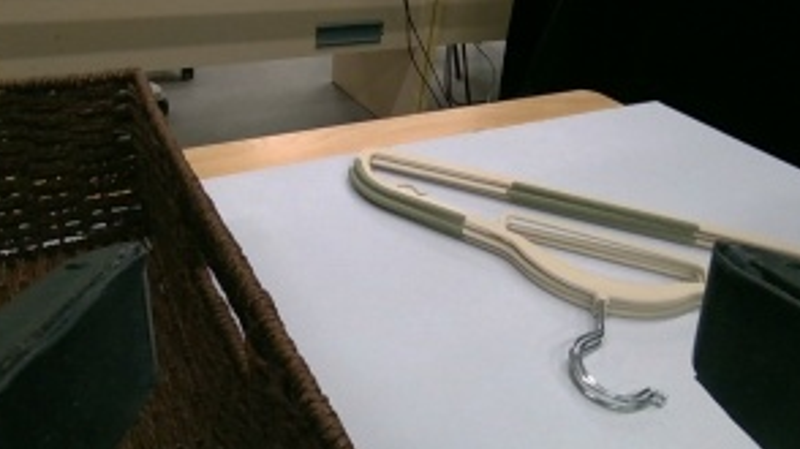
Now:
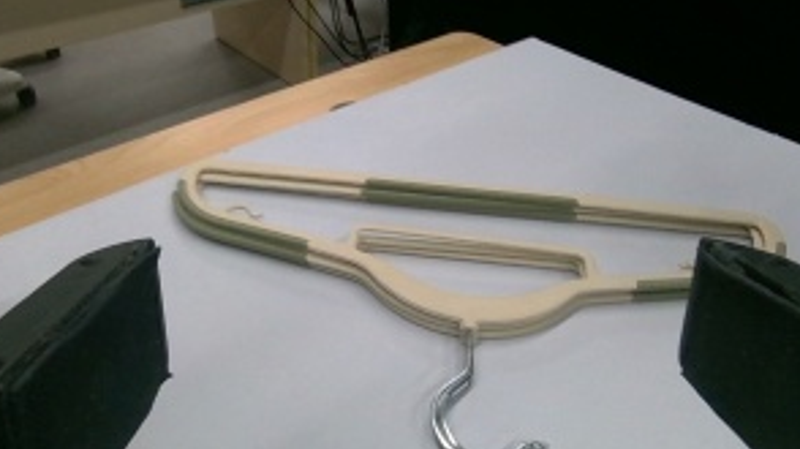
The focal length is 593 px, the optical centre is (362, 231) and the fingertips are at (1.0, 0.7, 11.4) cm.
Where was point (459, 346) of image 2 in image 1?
[590, 317]
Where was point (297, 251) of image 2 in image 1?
[456, 224]
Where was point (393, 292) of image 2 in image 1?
[536, 264]
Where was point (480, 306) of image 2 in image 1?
[611, 286]
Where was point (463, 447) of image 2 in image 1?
[595, 385]
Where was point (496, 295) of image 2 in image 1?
[626, 280]
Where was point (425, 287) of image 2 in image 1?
[564, 265]
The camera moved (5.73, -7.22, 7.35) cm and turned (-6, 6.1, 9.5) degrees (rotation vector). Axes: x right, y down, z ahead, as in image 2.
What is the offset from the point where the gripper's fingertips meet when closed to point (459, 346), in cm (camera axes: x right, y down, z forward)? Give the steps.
In image 1: (590, 317)
Lens distortion: small
With the camera's turn undone = (590, 317) rotated by (6, -6.1, -9.5) degrees = (525, 221)
Parallax in y = 221 − 346 = -125 px
Pixels from centre = 221 − 231 = -10 px
Depth = (focal length × move down − pixels from centre × move ahead) / parallax = (593 × (-7.22) − (-10) × 7.35) / (-125) = (-4281.46 − (-73.5)) / (-125) = -4207.96 / (-125) = 33.7 cm
Right of the camera = (x − centre x) × depth / focal length = (459 − 362) × 33.7 / 593 = 5.5 cm
Down from the camera = (y − centre y) × depth / focal length = (346 − 231) × 33.7 / 593 = 6.5 cm
Offset = (right, down, depth) − fingertips = (5.5, 6.5, 33.7) − (1.0, 0.7, 11.4) = (4.5, 5.8, 22.3) cm
Between the fingers? no
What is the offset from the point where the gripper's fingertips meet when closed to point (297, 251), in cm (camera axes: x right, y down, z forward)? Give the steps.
In image 1: (456, 224)
Lens distortion: small
With the camera's turn undone = (456, 224) rotated by (6, -6.1, -9.5) degrees = (385, 152)
Parallax in y = 152 − 251 = -99 px
Pixels from centre = 152 − 231 = -79 px
Depth = (focal length × move down − pixels from centre × move ahead) / parallax = (593 × (-7.22) − (-79) × 7.35) / (-99) = (-4281.46 − (-580.65)) / (-99) = -3700.81 / (-99) = 37.4 cm
Right of the camera = (x − centre x) × depth / focal length = (297 − 362) × 37.4 / 593 = -4.1 cm
Down from the camera = (y − centre y) × depth / focal length = (251 − 231) × 37.4 / 593 = 1.3 cm
Offset = (right, down, depth) − fingertips = (-4.1, 1.3, 37.4) − (1.0, 0.7, 11.4) = (-5.1, 0.6, 26.0) cm
Between the fingers? no
